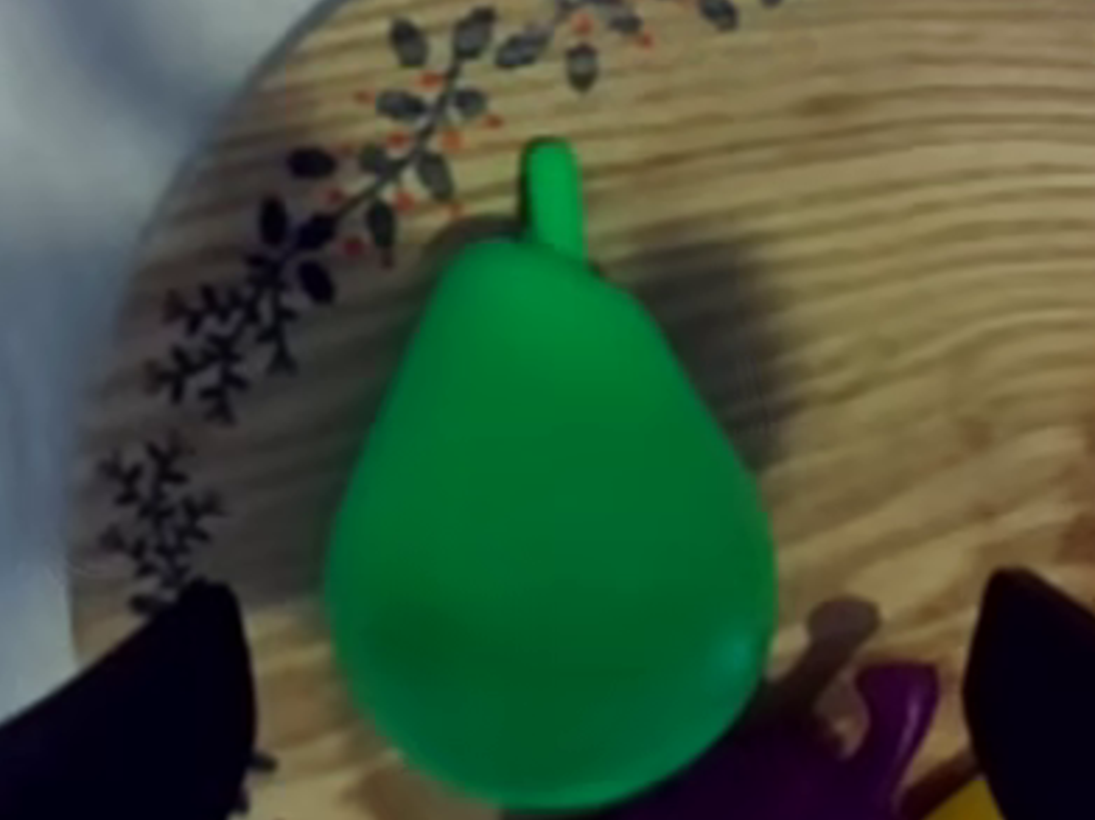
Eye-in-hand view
Tell me the distance between the camera and the pear. (in cm) No need to be exact. 15
Does the pear fit in 14 centimeters of space side to side? yep
Give the depth of the round wooden board relative to the camera. (in cm) No need to be exact. 19
